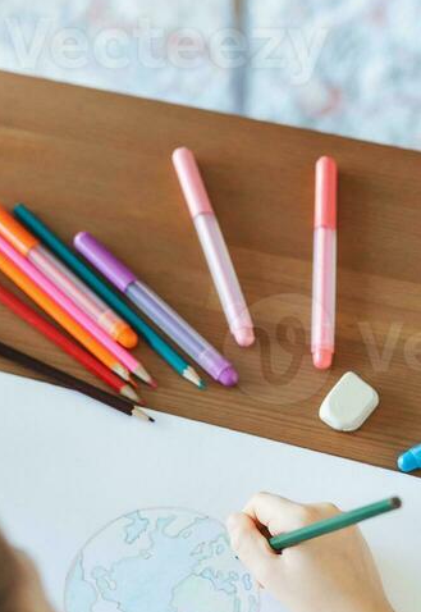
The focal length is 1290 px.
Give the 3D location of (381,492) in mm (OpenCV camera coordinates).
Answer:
(110, 119, 826)

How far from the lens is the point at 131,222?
91cm

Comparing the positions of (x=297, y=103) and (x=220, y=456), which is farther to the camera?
(x=297, y=103)

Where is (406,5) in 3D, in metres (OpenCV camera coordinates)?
(0.25, -0.38, 1.65)

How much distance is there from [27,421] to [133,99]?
25cm

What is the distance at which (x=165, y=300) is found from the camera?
882mm

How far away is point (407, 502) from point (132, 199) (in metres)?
0.28

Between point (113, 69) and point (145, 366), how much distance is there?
2.67 feet

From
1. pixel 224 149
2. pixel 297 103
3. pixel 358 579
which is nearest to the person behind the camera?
pixel 358 579

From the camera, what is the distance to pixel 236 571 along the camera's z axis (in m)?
0.81

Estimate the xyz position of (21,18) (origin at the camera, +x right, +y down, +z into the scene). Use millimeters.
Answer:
(-236, -357, 1622)

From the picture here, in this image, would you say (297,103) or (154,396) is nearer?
(154,396)

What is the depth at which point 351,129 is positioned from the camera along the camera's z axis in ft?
5.16

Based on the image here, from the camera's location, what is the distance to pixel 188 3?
1.67 metres

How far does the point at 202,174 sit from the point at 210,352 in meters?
0.14

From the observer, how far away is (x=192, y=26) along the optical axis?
1653 millimetres

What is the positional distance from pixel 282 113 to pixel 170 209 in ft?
2.31

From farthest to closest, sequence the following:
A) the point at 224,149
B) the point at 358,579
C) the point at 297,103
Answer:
1. the point at 297,103
2. the point at 224,149
3. the point at 358,579

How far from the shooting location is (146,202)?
3.00 feet

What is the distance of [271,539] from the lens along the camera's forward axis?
78 cm

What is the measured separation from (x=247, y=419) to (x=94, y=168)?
217mm

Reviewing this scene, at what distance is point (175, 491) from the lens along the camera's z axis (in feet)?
2.72
